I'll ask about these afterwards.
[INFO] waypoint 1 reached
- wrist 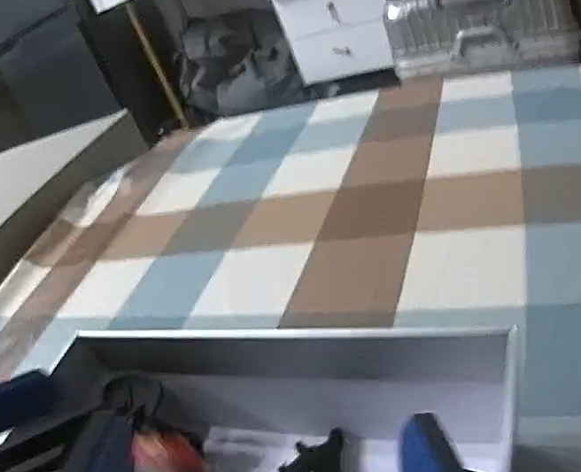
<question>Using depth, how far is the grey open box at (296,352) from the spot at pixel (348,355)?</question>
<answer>1.9 centimetres.</answer>
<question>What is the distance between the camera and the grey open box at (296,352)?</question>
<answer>18.7 centimetres.</answer>
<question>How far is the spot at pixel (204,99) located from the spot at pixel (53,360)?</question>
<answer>173.8 centimetres.</answer>
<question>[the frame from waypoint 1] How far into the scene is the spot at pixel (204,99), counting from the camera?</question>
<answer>196.3 centimetres.</answer>
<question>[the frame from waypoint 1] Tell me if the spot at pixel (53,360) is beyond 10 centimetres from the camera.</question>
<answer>Yes.</answer>
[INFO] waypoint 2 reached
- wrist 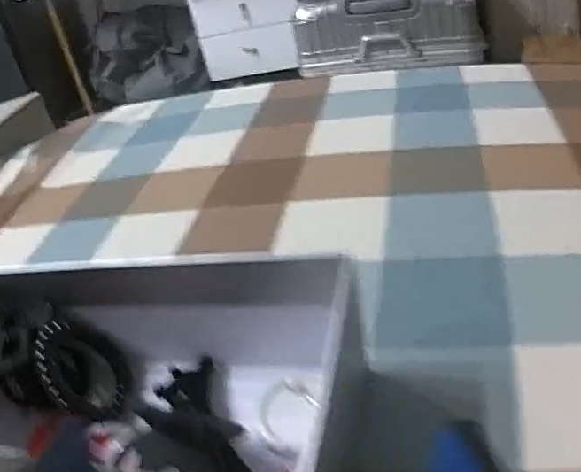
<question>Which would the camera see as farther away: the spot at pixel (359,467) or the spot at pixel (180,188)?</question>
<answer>The spot at pixel (180,188).</answer>
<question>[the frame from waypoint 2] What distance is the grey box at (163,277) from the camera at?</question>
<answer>21.9 centimetres.</answer>
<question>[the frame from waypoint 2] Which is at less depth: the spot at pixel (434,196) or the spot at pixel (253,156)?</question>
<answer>The spot at pixel (434,196).</answer>
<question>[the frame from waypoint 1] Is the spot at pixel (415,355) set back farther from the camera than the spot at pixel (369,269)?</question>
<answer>No.</answer>
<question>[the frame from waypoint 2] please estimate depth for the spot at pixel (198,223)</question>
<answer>35.9 centimetres.</answer>
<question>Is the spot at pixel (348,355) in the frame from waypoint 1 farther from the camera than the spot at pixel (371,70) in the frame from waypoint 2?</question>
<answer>No.</answer>
